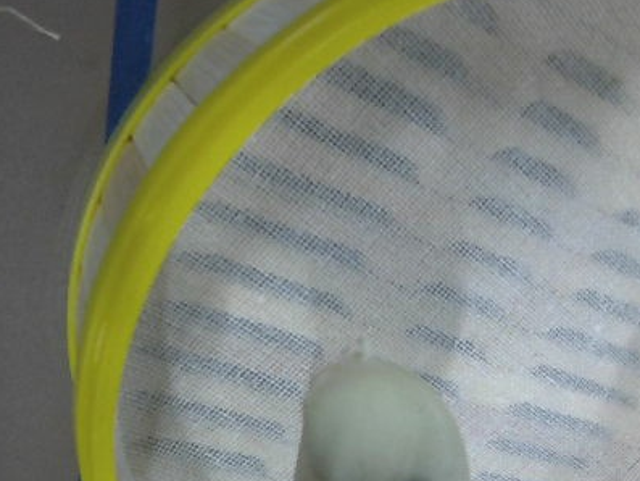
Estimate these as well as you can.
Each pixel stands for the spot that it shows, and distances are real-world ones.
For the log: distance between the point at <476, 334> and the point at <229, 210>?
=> My estimate is 9.2cm.
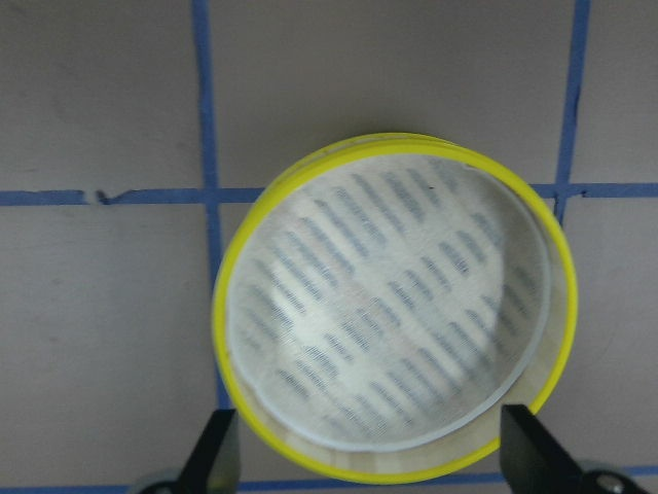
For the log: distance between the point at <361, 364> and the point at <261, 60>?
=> My estimate is 21.1cm.
